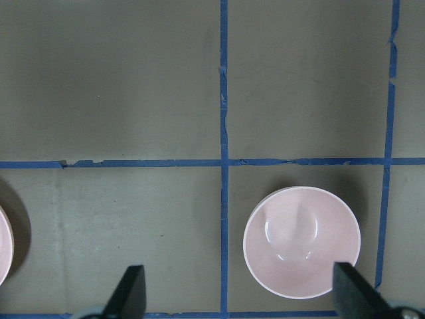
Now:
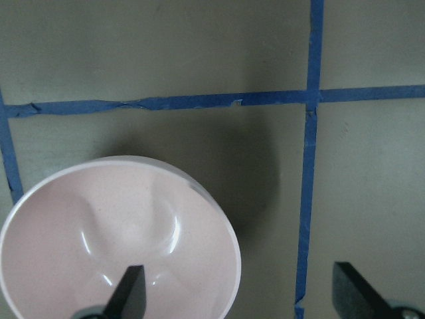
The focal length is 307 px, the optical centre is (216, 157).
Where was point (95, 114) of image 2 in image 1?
[273, 166]
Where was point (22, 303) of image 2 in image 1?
[243, 260]
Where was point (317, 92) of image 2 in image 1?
[390, 159]
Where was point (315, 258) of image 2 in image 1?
[388, 258]
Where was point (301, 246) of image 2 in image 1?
[379, 249]
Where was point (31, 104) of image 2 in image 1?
[242, 159]
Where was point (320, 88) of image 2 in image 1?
[391, 157]
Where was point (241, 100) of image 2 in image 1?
[349, 162]
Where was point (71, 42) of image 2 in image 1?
[267, 130]
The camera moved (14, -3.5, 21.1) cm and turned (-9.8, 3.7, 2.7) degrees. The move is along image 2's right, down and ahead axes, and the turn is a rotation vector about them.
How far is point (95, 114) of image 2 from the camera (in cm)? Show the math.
In image 1: (273, 166)
Lens distortion: small
Without the rotation = (273, 166) rotated by (9.8, -3.7, -2.7) degrees = (252, 111)
Shift in x = 252 - 95 = 157 px
Pixels from centre = 252 - 216 = 36 px
Depth = (focal length * move right - pixels from centre * move ahead) / shift = (307 * 14 - 36 * 21.1) / 157 = (4298 - 759.6) / 157 = 3538.4 / 157 = 22.5 cm
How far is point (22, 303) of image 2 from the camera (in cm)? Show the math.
In image 1: (243, 260)
Lens distortion: small
Without the rotation = (243, 260) rotated by (9.8, -3.7, -2.7) degrees = (226, 203)
Shift in x = 226 - 22 = 204 px
Pixels from centre = 226 - 216 = 10 px
Depth = (focal length * move right - pixels from centre * move ahead) / shift = (307 * 14 - 10 * 21.1) / 204 = (4298 - 211) / 204 = 4087 / 204 = 20.0 cm
